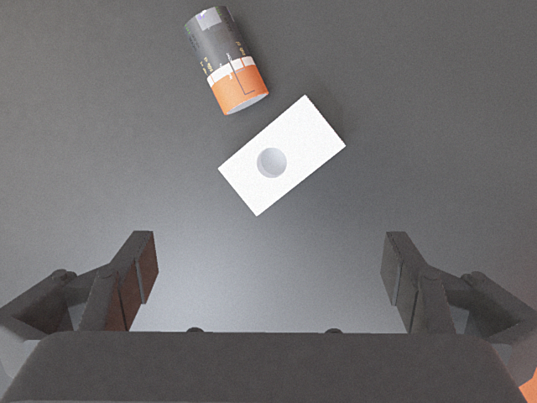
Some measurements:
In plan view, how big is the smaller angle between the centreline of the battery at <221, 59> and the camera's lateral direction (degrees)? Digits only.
64
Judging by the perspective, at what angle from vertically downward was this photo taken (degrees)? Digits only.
13
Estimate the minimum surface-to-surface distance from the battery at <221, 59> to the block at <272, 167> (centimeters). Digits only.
1.8
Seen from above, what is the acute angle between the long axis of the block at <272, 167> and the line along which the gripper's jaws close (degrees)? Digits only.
39
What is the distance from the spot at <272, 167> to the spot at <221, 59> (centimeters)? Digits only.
8.2
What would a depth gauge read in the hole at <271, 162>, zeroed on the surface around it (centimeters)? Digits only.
2.1
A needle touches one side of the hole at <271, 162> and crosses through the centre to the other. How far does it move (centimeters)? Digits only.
2.1
